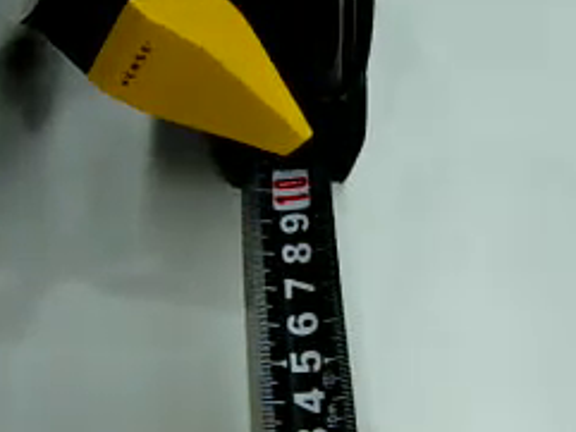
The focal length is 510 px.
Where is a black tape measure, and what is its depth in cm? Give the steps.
Pixel: (299, 347)
Opposite edges: (254, 372), (347, 364)
Size in pixels = √((347 - 254)² + (372 - 364)²) = 93 px
True size ≈ 2.2 cm
Distance = focal length · true size / size in pixels = 510 · 2.2 / 93 = 12.1 cm
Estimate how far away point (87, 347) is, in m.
0.140
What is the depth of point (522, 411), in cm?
13.7
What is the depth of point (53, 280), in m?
0.147
